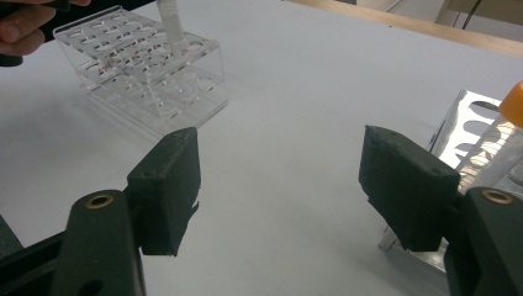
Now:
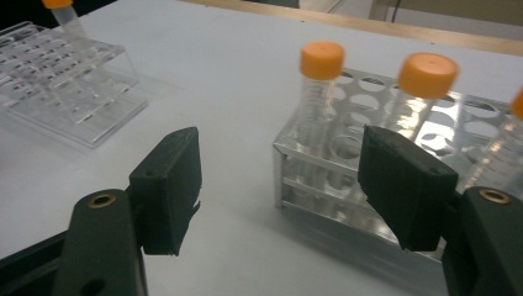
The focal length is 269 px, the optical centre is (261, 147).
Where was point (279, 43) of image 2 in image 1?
[366, 49]
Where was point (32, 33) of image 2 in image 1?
[122, 18]
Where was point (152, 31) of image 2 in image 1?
[227, 22]
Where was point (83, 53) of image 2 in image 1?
[175, 45]
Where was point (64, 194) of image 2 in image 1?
hidden
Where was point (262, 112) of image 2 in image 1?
[353, 129]
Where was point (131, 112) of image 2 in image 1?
[211, 111]
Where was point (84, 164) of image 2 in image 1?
hidden
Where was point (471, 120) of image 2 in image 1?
out of view
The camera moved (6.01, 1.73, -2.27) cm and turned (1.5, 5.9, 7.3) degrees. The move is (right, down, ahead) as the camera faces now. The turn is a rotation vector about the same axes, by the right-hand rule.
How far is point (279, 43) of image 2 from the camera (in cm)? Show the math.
In image 1: (366, 49)
Lens distortion: small
Without the rotation = (366, 49) rotated by (-1.5, -5.9, -7.3) degrees = (322, 50)
Parallax in x = 322 − 279 = 43 px
Pixels from centre = 322 − 261 = 61 px
Depth = (focal length × move right − pixels from centre × move ahead) ÷ parallax = (269 × 6.01 − 61 × (-2.27)) ÷ 43 = (1616.69 − (-138.47)) ÷ 43 = 1755.16 ÷ 43 = 40.8 cm
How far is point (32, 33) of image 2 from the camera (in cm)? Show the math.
In image 1: (122, 18)
Lens distortion: small
Without the rotation = (122, 18) rotated by (-1.5, -5.9, -7.3) degrees = (71, 40)
Parallax in x = 71 − 32 = 39 px
Pixels from centre = 71 − 261 = -190 px
Depth = (focal length × move right − pixels from centre × move ahead) ÷ parallax = (269 × 6.01 − (-190) × (-2.27)) ÷ 39 = (1616.69 − 431.3) ÷ 39 = 1185.39 ÷ 39 = 30.4 cm
